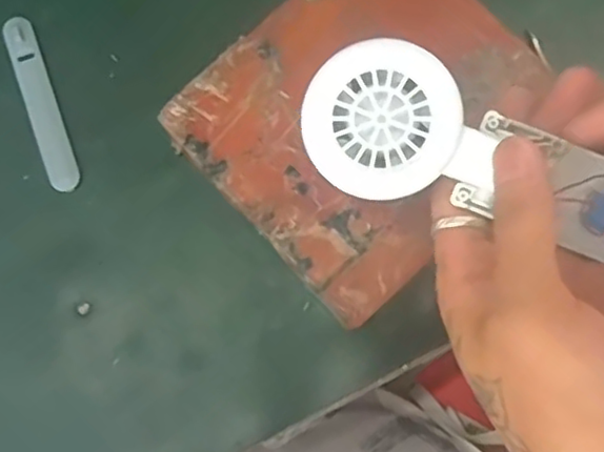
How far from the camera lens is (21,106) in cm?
34.0

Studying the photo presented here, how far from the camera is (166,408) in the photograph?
0.317 meters

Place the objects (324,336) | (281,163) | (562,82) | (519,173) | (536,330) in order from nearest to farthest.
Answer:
(536,330), (519,173), (562,82), (281,163), (324,336)

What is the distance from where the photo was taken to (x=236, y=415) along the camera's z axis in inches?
12.47

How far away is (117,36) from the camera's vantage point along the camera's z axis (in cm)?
35.0

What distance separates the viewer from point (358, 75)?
24.3 centimetres

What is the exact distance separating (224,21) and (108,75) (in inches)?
2.59

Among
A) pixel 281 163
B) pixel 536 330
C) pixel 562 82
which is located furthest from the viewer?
pixel 281 163

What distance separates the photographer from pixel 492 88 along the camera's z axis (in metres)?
0.305

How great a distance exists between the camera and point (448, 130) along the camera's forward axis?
0.795 ft

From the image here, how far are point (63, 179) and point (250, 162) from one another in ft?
0.336

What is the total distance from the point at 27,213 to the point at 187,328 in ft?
0.319

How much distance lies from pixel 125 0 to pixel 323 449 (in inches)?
12.69

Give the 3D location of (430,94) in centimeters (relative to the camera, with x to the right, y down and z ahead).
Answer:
(4.6, -4.7, 24.1)

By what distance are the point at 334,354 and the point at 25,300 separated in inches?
5.92

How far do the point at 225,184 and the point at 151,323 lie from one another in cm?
8.1

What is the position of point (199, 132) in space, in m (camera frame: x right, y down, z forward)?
(-0.045, -0.041, 0.298)

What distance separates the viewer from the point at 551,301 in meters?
0.218

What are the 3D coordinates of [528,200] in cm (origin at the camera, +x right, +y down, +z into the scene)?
(7.7, -0.9, 23.2)

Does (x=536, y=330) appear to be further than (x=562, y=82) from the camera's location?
No

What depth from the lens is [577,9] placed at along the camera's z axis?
351 mm

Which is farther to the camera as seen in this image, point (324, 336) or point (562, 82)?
point (324, 336)

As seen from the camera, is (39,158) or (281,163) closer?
(281,163)
